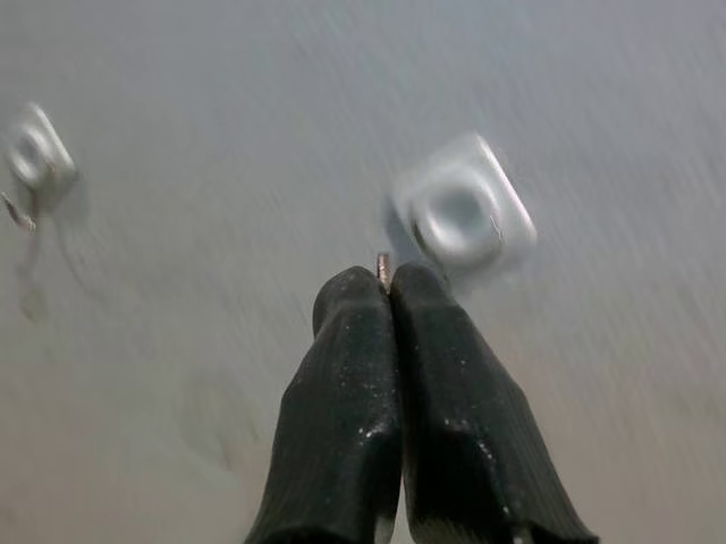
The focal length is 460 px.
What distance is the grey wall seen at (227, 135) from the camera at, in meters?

0.209 m

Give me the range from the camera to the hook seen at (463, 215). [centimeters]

16.5 cm

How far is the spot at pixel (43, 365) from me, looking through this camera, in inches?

12.5 in

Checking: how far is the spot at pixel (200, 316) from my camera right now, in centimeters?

24.0 cm

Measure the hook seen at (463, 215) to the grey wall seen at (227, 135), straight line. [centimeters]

11.5 cm

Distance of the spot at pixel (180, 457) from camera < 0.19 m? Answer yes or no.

no

